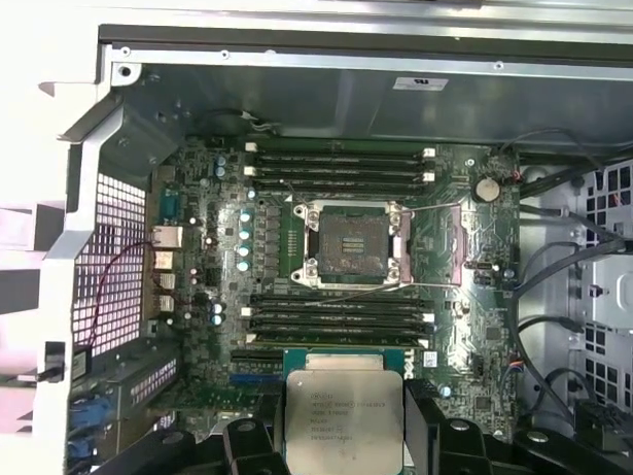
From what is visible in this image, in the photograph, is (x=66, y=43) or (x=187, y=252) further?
(x=187, y=252)

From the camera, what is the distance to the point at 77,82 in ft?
0.67

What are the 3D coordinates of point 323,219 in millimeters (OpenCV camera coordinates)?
(6, -15, 347)

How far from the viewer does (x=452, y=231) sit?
350 mm

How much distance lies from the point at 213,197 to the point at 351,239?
0.407ft

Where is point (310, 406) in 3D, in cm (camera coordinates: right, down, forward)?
(-0.2, 6.0, 14.4)

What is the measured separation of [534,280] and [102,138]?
30.7cm

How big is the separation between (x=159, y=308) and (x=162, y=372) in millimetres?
54

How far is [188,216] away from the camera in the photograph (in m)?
0.35

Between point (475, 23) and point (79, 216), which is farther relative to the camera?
point (475, 23)

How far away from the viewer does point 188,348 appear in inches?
13.61

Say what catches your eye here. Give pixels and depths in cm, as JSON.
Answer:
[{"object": "motherboard", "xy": [301, 327], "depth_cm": 34.4}, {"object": "cpu", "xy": [343, 425], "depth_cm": 14.3}]

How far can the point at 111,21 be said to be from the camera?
204mm

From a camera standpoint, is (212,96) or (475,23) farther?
(475,23)

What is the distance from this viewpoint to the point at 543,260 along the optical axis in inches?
14.22

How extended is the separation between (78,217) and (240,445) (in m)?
0.17

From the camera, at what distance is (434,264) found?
348mm

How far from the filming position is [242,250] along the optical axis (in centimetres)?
34.1
